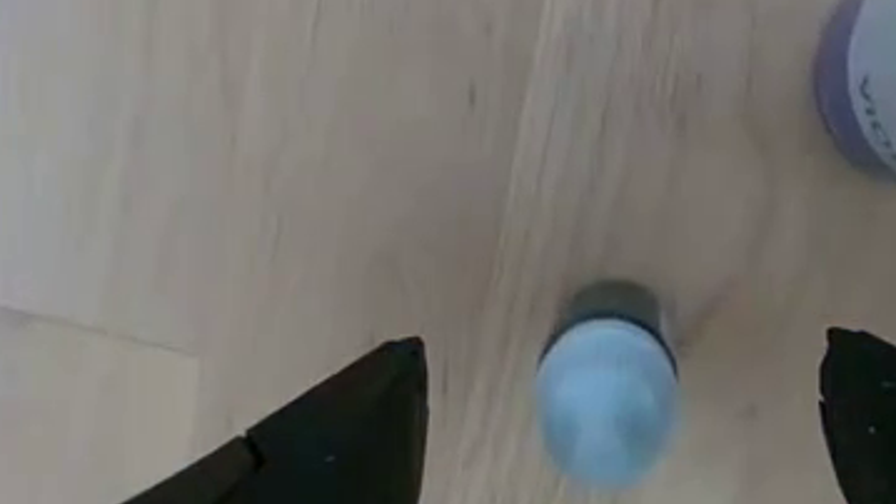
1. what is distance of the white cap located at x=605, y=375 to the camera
9 centimeters
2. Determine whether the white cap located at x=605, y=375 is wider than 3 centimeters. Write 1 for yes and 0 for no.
0
